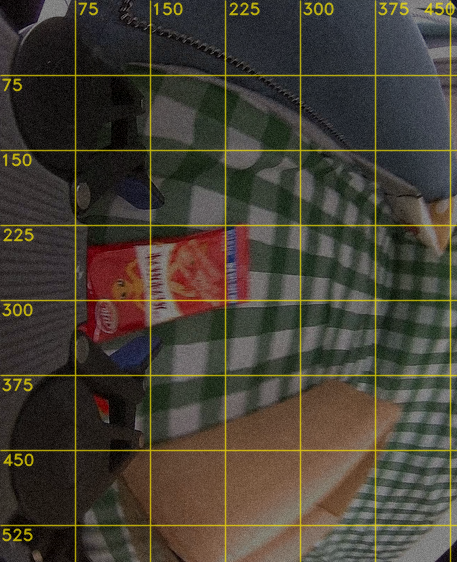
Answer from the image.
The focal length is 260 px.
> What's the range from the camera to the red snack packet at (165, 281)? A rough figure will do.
17cm
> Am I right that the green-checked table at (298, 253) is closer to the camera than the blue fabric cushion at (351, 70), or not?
No
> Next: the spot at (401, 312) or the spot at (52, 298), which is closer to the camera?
The spot at (52, 298)
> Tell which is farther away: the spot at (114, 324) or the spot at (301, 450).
The spot at (301, 450)
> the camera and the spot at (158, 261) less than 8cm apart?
No
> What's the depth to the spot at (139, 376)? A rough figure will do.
10cm
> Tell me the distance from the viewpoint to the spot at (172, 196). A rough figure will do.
18cm
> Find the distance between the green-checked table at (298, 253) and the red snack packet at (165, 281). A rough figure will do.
16cm
